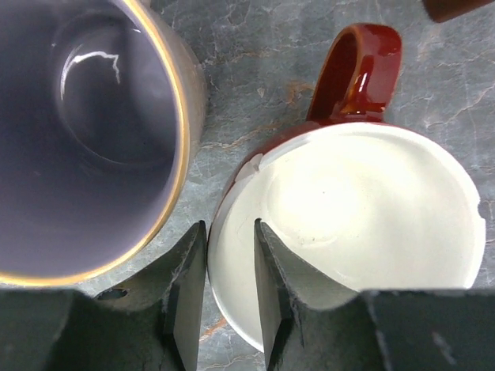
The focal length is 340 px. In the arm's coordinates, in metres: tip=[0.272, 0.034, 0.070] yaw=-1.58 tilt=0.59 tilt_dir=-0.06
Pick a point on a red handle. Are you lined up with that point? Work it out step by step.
Red handle: pixel (355, 86)
Going straight down, the gripper lands at: (230, 229)
Offset right in the picture ≈ 0.045 m
Offset up in the picture ≈ 0.060 m
Picture right, in the arm's axes = (cos(yaw), sin(yaw)) = (cos(-1.58), sin(-1.58)) = (-0.009, -1.000)
Picture up, in the arm's axes = (-sin(yaw), cos(yaw)) = (1.000, -0.009)
Move = offset right × picture right + offset up × picture up = 0.045 × (-0.009, -1.000) + 0.060 × (1.000, -0.009) = (0.060, -0.046) m
Target = tip + move = (0.272, 0.034) + (0.060, -0.046) = (0.332, -0.012) m
Length of the move = √(0.060² + (-0.046)²) = 0.076 m
Lined up (within 0.02 m)? 0.076 ≥ 0.02, so no
